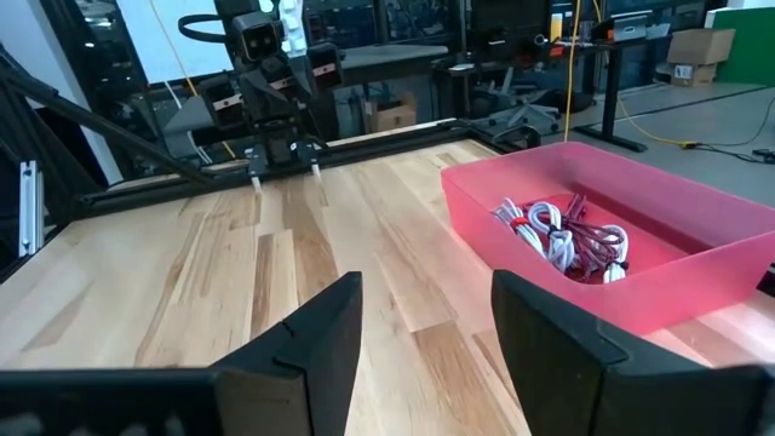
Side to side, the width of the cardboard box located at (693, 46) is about 347 millimetres.
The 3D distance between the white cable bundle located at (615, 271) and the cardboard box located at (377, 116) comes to 3134 millimetres.
